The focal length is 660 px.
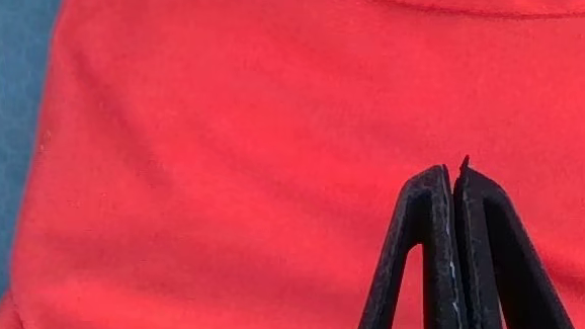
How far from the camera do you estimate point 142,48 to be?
0.197 metres

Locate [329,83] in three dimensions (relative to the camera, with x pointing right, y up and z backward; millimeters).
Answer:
(12, 24, -199)

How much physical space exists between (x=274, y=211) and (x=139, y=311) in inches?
1.97

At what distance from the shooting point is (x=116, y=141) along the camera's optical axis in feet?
0.659

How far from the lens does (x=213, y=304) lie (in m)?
0.205

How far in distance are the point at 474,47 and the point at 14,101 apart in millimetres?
134

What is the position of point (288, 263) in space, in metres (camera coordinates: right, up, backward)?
(-0.001, -0.031, -0.204)

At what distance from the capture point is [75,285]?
0.202 m

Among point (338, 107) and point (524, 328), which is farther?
point (338, 107)

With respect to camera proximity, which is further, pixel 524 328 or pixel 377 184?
pixel 377 184

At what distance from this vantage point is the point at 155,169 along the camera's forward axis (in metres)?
0.202

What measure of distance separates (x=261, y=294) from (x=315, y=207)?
0.032 meters

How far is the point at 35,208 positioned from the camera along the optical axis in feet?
0.664

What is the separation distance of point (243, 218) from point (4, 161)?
0.070 metres

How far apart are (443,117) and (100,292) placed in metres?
0.114

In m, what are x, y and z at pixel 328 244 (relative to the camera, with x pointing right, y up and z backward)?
(0.011, -0.025, -0.204)

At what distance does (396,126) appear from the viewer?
0.199 metres

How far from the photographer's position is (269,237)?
0.204 metres

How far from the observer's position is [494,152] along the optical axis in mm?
198

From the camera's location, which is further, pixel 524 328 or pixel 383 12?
pixel 383 12
